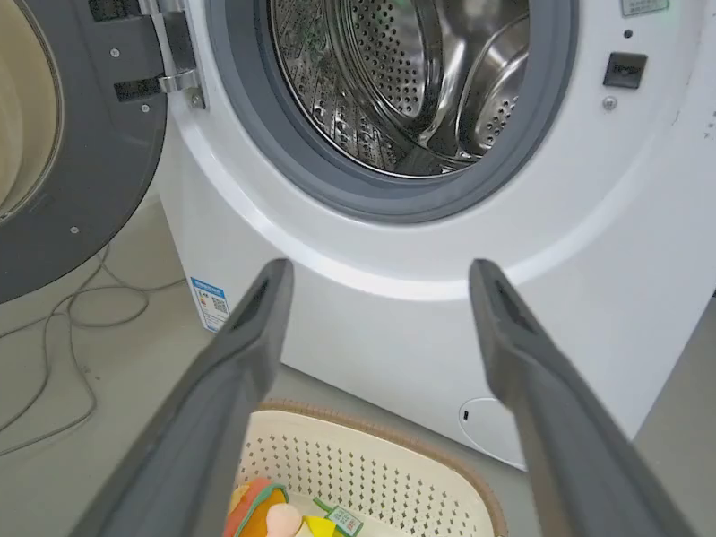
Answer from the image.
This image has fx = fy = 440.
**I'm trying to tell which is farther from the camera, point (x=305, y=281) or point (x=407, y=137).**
Point (x=407, y=137), it's more distant.

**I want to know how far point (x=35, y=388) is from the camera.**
27.8 inches, roughly.

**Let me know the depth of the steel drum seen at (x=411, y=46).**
About 27.6 inches.

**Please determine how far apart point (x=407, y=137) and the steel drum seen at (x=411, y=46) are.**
Looks like 6.0 inches.

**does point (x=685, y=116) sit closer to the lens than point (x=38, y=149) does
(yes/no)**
yes

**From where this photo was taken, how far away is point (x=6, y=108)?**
14.2 inches, roughly.

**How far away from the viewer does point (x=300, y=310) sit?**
Close to 22.3 inches.

